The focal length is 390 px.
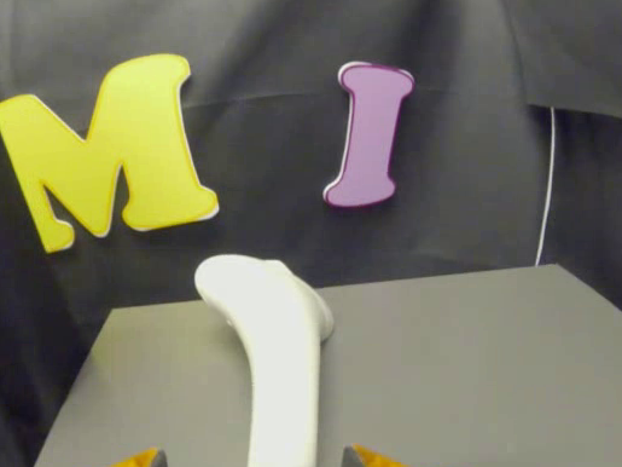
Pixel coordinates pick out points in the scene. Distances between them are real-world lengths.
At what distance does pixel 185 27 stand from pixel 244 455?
2.149ft

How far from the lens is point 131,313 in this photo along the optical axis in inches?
12.98

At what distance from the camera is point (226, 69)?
0.568 meters

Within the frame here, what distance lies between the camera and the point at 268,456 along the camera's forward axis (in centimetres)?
14.1

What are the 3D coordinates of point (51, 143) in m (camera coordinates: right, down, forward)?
(-0.400, -0.189, 0.508)

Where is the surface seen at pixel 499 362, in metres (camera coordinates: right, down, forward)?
(0.140, 0.097, 0.243)

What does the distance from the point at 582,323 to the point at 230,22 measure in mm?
660

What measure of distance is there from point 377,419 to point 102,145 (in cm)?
57.6

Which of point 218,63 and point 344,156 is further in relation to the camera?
point 344,156

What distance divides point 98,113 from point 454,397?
0.624m

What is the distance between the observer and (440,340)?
27.5cm

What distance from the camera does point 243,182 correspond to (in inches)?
25.06

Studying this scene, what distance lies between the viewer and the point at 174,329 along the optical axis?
0.299 m

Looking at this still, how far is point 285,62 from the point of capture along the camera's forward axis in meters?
0.590

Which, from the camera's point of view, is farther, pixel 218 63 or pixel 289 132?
pixel 289 132

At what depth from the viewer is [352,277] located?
749mm

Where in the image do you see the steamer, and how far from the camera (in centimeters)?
(277, 431), 15.4 centimeters

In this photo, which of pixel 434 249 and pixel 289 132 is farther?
pixel 434 249

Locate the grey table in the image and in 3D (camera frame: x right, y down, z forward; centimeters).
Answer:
(512, 395), at (13.6, 11.0, 20.8)
